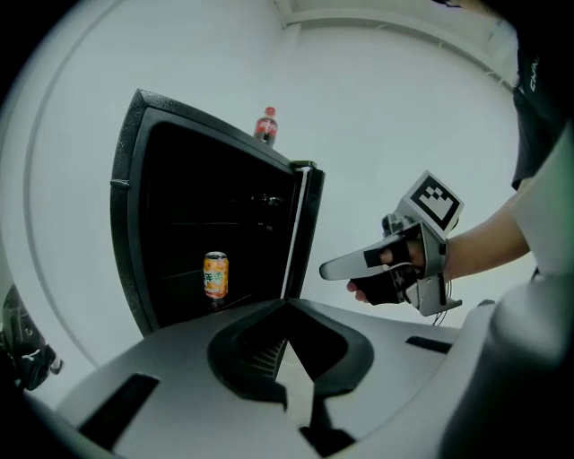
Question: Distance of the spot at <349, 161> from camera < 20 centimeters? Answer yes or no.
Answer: No

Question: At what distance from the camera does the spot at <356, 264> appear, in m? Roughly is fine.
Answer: 0.14 meters

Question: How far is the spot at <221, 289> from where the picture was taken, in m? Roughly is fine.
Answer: 0.32 meters

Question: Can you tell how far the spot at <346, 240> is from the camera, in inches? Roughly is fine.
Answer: 22 inches

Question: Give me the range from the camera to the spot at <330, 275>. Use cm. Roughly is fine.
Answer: 15 centimeters

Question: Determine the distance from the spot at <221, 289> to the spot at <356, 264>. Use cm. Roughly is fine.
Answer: 32 centimeters

